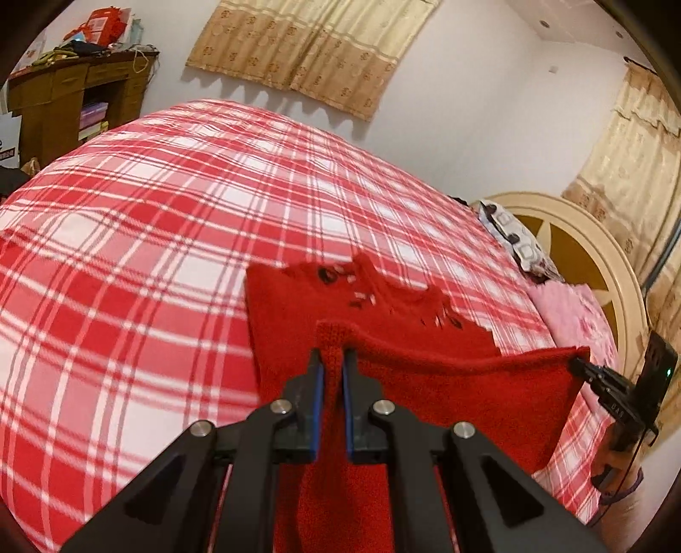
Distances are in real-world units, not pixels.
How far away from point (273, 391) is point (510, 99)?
2.693 m

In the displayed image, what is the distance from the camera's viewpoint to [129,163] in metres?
0.273

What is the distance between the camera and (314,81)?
1390mm

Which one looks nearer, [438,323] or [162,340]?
[162,340]

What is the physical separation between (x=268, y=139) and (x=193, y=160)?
1.086 feet

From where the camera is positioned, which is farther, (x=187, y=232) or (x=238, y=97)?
(x=238, y=97)

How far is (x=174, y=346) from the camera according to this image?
17.6 centimetres

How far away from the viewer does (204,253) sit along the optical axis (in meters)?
0.256

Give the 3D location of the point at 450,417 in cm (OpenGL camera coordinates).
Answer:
(7.6, -8.2, -14.1)

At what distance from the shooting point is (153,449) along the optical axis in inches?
4.57

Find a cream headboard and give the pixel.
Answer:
(596, 264)

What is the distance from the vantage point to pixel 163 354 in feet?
0.546

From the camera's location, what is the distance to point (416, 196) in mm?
883

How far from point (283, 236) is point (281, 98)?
1804mm

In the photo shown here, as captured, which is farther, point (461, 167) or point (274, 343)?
point (461, 167)

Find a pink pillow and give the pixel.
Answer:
(575,315)

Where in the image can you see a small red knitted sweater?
[430, 374]

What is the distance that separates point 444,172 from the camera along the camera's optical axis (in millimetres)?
2018

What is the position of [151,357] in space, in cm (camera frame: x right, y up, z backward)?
(-13.9, -5.1, -15.9)

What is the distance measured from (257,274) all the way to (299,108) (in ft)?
6.255
